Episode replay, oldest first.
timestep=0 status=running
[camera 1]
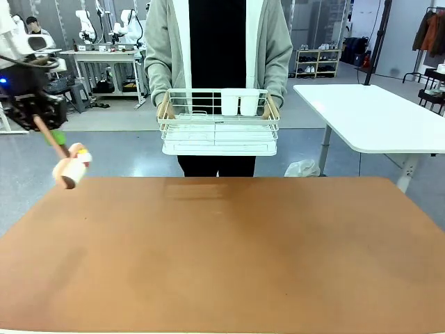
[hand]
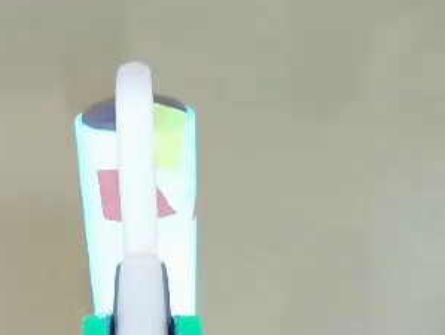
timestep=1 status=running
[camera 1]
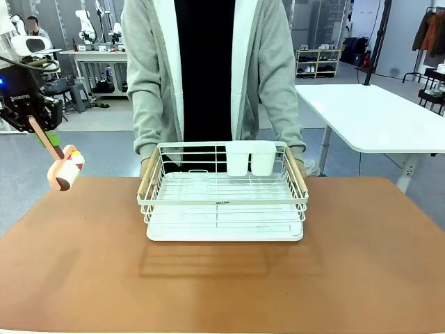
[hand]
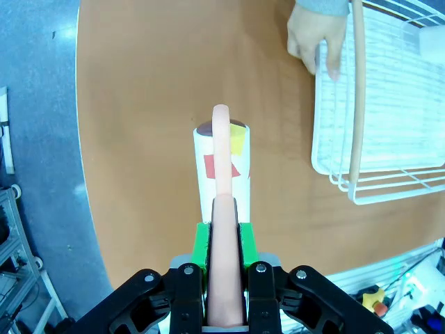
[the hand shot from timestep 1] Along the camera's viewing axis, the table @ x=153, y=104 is 15 inches out.
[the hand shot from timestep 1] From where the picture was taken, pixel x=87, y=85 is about 14 inches away.
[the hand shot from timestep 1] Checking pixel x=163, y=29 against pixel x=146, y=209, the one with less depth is pixel x=163, y=29.
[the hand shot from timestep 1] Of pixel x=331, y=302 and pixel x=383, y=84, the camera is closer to pixel x=331, y=302.
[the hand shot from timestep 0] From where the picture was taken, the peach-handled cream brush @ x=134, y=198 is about 6 inches away.
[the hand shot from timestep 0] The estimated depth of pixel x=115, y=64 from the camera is 15 inches.
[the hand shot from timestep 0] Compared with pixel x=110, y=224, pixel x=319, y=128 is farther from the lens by 11 inches.
